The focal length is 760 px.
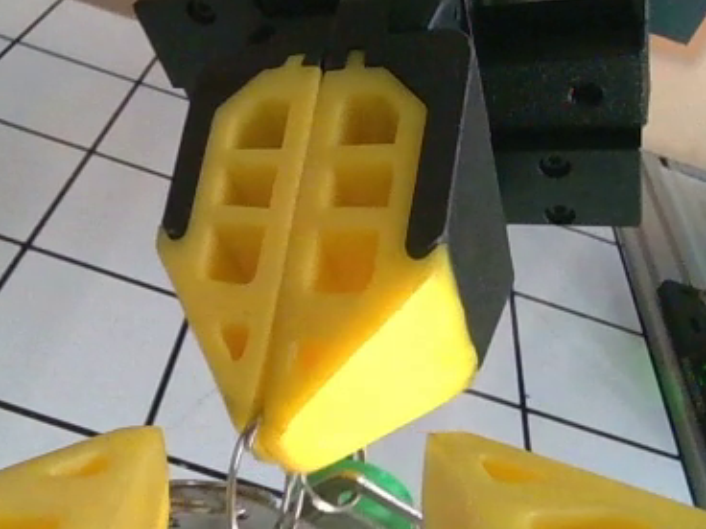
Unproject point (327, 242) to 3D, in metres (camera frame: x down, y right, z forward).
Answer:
(-0.004, -0.004, 0.120)

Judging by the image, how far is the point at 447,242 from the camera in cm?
11.3

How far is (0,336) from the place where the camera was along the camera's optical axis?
36.8 centimetres

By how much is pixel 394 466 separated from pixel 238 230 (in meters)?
0.297

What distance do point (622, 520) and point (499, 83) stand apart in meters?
0.098

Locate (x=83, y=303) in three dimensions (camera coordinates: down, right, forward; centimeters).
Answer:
(2.1, -14.5, 40.0)

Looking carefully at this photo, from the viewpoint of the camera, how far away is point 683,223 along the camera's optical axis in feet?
2.242

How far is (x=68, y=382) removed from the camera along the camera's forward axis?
365 mm

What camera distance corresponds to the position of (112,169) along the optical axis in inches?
19.09

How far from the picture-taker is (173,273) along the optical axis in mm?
126

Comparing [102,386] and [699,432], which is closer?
[102,386]

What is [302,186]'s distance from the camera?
12.3 centimetres

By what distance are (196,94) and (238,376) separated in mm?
55

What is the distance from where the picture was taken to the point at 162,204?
1.566 feet

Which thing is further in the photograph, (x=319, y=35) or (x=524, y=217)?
(x=524, y=217)

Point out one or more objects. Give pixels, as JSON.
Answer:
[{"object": "keyring", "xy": [244, 497]}]

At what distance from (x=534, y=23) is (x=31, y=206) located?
367mm
